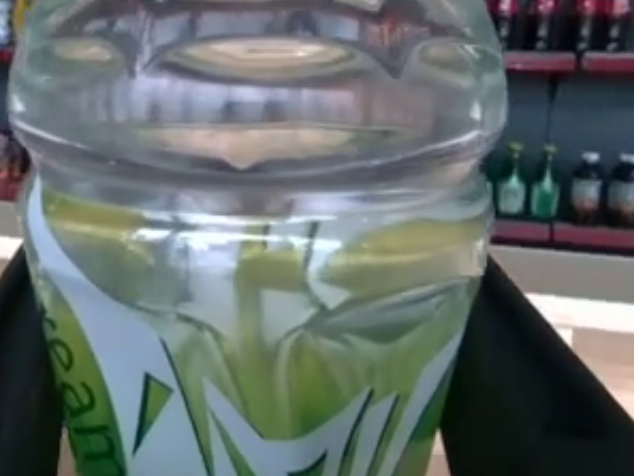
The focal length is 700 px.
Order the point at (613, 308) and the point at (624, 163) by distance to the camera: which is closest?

point at (613, 308)

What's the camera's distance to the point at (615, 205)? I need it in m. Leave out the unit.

1.86

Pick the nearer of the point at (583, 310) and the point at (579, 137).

point at (583, 310)

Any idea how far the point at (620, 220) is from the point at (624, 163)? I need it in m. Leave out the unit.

0.14

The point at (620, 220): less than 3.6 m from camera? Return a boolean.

True

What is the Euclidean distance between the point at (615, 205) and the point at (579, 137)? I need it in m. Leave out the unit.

0.27

